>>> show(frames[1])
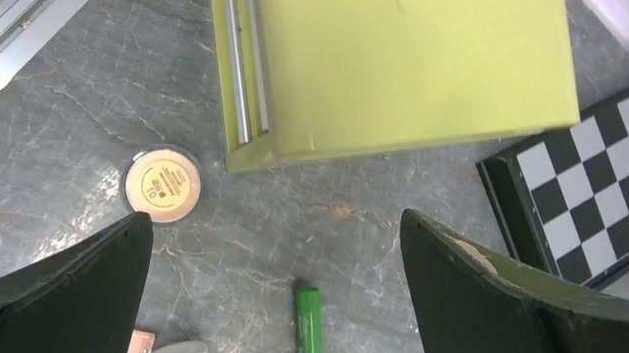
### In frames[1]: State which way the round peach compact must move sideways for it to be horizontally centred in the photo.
right

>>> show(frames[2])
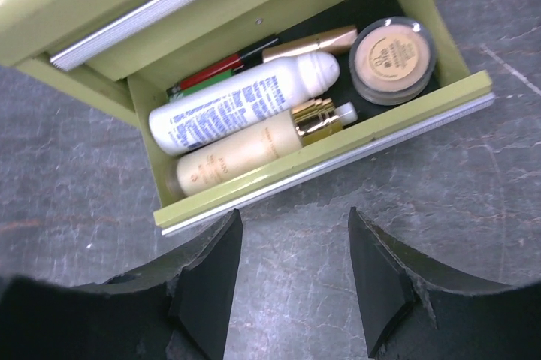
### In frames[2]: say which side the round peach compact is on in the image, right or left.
right

